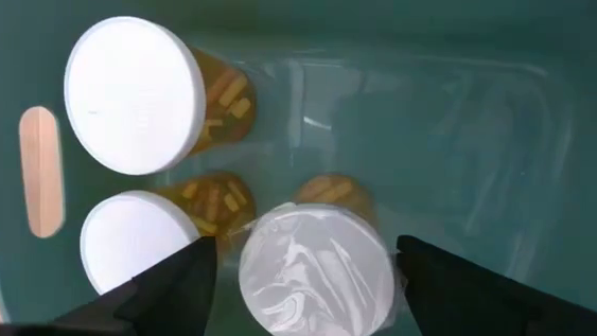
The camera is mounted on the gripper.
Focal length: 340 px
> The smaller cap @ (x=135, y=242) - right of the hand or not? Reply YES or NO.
NO
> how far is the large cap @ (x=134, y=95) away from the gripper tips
70 mm
